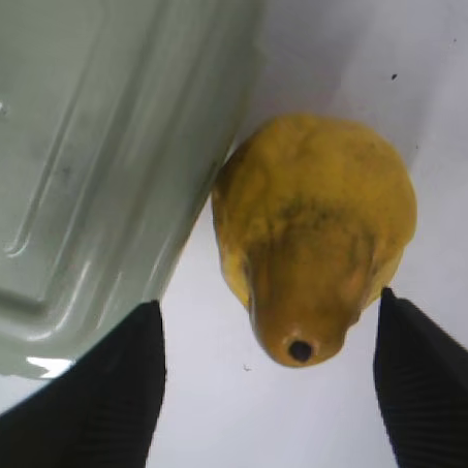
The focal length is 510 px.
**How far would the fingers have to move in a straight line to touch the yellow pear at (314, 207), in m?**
0.041 meters

